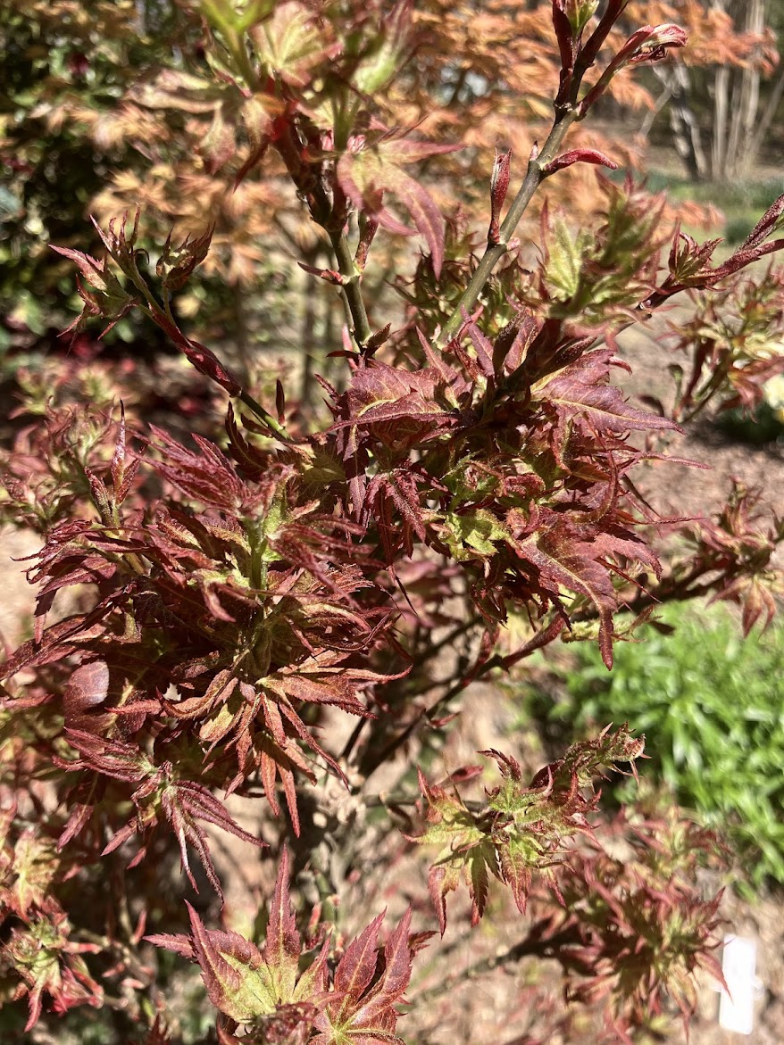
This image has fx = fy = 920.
What's the depth of the white plant tag located at (x=738, y=984) in this frame? Measure in inches. Leave out the unit.
26.9

Tell me whether the spot at (x=651, y=680) is closer to the camera than the unfurling leaf bud located at (x=638, y=54). True or false?
false

How distant is the unfurling leaf bud located at (x=638, y=54) from the white plant tag located at (x=738, y=984)? Measure in inches. Leave out the unit.
25.5

Find the depth of the reddish bud located at (x=497, y=194). Measure in inches. Leave out the unit.
12.0

